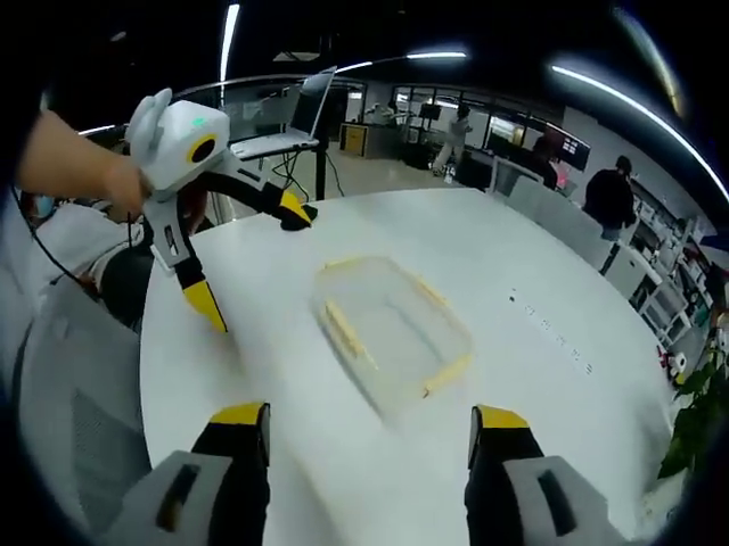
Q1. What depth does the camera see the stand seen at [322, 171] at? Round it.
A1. 80 cm.

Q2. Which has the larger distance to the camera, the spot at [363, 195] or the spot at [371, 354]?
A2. The spot at [363, 195].

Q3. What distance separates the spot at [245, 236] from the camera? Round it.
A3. 45 cm.

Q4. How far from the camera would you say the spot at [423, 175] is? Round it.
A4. 369 cm.

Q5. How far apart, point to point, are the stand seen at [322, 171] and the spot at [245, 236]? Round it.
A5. 49 cm.

